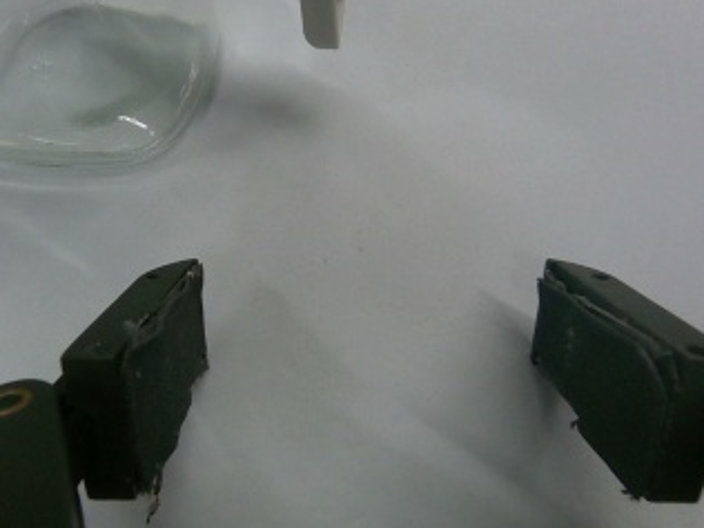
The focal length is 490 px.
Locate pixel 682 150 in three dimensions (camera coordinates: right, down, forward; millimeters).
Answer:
(93, -32, 140)

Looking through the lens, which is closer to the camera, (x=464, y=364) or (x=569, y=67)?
(x=464, y=364)

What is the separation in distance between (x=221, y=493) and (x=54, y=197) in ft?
0.285

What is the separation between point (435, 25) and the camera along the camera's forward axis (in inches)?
6.42

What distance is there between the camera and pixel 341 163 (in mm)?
132

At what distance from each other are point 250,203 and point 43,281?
5.3cm

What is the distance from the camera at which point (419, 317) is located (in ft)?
0.368

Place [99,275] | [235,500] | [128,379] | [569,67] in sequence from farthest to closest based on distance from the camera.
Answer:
[569,67] > [99,275] > [235,500] > [128,379]

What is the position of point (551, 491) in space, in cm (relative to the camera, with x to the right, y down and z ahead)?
(3.9, 4.5, 9.6)

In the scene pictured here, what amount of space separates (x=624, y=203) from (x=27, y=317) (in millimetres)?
150

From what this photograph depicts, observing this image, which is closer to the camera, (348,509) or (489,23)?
(348,509)

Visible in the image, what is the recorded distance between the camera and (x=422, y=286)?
4.57 inches

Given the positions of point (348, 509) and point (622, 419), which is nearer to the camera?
point (622, 419)

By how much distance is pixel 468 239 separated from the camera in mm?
123

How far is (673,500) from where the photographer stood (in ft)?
0.216

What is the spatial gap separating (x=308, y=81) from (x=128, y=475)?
120 mm

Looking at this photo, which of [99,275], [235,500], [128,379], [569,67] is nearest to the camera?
[128,379]

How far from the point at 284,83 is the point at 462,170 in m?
0.060

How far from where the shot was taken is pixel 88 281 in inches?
4.41

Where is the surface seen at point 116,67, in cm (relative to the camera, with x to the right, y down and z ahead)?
(-7.3, -6.1, 14.6)

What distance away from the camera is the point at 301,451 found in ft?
0.318

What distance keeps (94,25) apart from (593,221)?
164 millimetres

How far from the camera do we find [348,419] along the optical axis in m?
0.100
